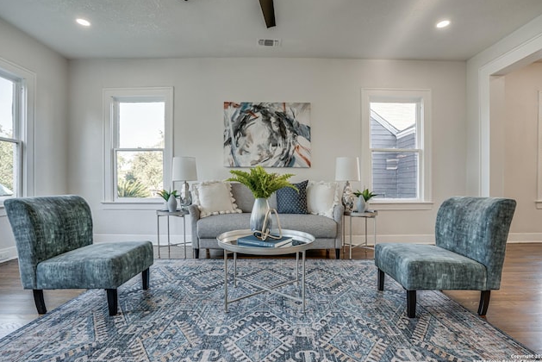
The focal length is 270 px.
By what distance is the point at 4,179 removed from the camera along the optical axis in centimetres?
322

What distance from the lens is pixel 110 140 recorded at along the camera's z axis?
158 inches

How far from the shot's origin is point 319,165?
3.99 m

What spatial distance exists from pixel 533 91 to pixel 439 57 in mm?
1591

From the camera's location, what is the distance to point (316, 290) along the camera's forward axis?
2.23m

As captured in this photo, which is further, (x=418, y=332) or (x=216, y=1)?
(x=216, y=1)

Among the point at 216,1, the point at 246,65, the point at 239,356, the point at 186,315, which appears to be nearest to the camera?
the point at 239,356

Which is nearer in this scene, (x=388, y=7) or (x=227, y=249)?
(x=227, y=249)

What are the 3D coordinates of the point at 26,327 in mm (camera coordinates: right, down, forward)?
(-1519, 913, 1670)

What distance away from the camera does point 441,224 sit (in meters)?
2.23

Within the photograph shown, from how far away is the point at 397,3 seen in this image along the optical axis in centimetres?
271

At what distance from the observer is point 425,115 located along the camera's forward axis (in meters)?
4.02

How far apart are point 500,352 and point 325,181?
265 centimetres

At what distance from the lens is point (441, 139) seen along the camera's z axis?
4038mm

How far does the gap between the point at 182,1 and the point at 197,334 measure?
9.71ft

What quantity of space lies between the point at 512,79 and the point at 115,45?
5.77m

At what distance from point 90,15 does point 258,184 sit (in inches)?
109

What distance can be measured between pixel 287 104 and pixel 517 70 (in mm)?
3222

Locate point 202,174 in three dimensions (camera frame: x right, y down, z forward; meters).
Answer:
(-1.02, -0.10, 3.98)

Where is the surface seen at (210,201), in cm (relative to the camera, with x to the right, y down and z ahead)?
(-78, 26, 347)

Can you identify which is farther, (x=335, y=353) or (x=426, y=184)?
(x=426, y=184)

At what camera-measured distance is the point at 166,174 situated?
4.00m

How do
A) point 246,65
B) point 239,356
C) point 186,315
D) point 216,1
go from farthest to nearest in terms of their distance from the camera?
point 246,65, point 216,1, point 186,315, point 239,356
